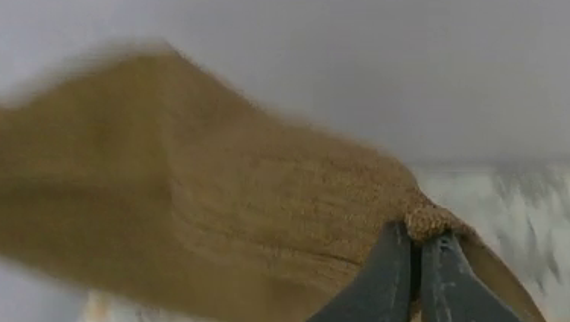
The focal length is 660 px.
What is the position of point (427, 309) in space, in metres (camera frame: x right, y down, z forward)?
(0.021, 0.022, 0.094)

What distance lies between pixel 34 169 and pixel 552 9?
1.252 feet

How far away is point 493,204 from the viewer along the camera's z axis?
0.653 m

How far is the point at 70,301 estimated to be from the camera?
0.937 metres

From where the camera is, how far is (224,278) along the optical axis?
0.646 ft

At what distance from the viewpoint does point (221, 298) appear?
200mm

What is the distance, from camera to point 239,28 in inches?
23.04

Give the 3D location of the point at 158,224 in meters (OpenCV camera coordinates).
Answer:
(-0.036, 0.019, 0.207)

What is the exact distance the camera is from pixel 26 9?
65.3cm

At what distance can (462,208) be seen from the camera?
0.669 metres

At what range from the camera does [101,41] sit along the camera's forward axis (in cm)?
66.9

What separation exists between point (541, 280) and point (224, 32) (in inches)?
14.46

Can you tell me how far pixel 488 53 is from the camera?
51.8 cm

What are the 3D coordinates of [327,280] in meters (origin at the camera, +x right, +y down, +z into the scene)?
(0.012, 0.031, 0.173)
